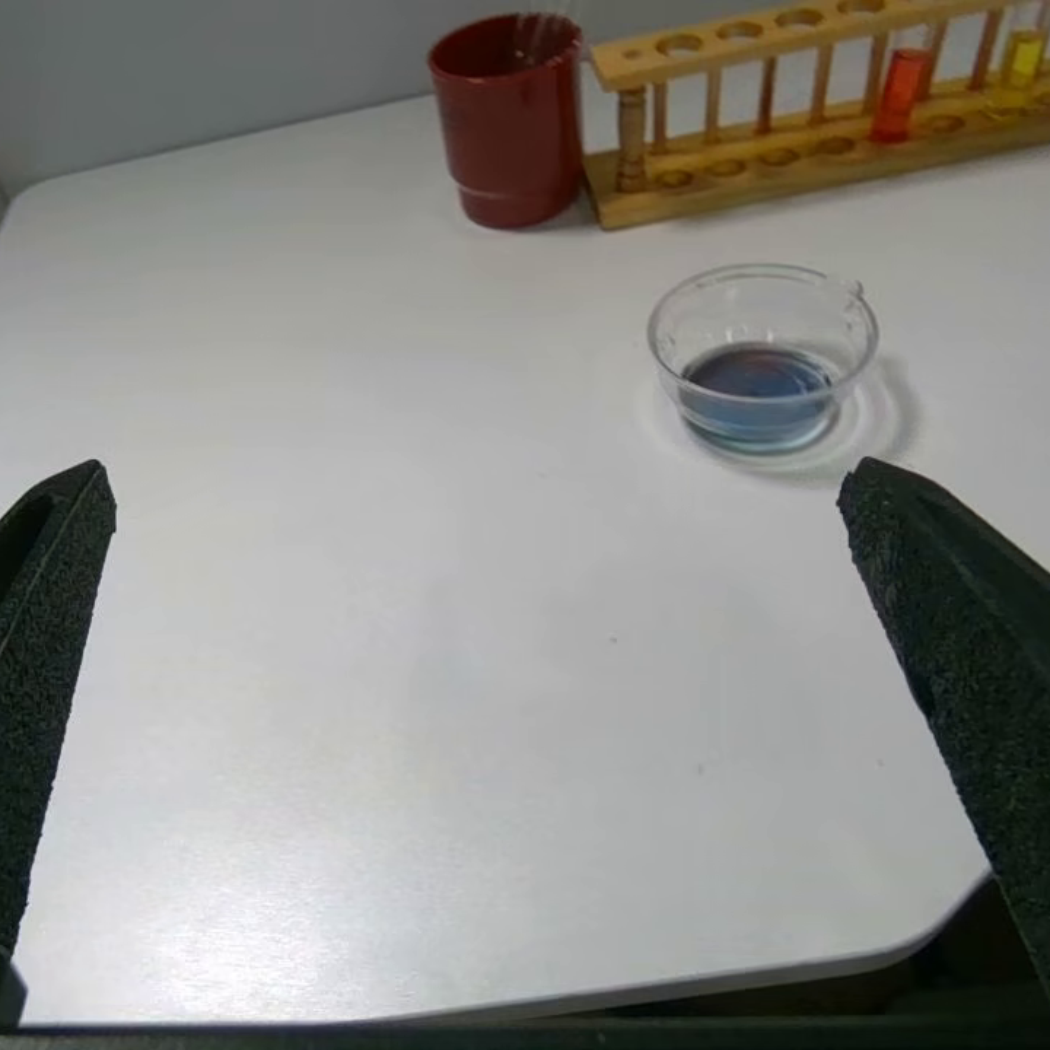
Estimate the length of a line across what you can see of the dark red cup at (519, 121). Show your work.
Real size ≈ 7.5 cm
Endpoints: (442, 121), (579, 121)
Size in pixels = 579 - 442 = 137 px
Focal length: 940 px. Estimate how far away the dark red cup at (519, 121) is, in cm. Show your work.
Depth = focal length * real size / size in pixels = 940 * 7.5 / 137 = 51.5 cm
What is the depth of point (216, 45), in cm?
64.6
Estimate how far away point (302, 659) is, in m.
0.358
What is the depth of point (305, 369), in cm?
48.1
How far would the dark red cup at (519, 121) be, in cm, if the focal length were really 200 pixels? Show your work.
Depth = focal length * real size / size in pixels = 200 * 7.5 / 137 = 10.9 cm
